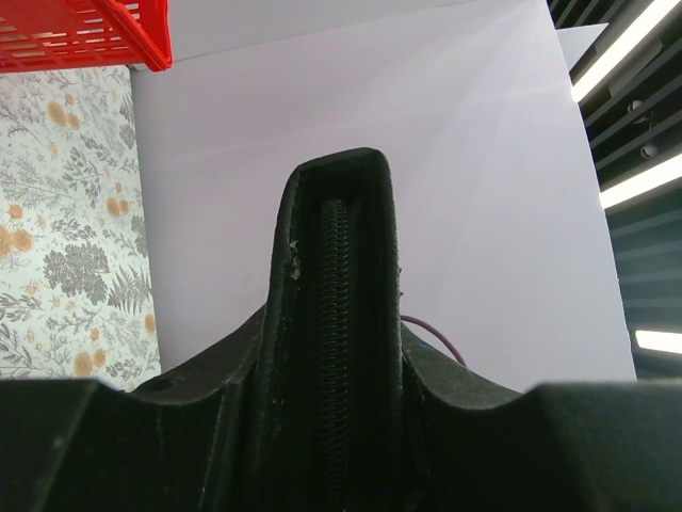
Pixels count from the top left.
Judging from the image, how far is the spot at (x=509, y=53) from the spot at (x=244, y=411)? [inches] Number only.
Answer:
40.2
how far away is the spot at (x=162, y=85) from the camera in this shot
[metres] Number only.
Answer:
0.981
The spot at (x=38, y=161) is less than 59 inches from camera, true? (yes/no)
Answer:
yes
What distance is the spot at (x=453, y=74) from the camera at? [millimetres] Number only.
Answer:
903
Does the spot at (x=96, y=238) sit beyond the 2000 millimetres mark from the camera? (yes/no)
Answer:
no
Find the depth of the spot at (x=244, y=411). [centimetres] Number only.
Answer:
8.2
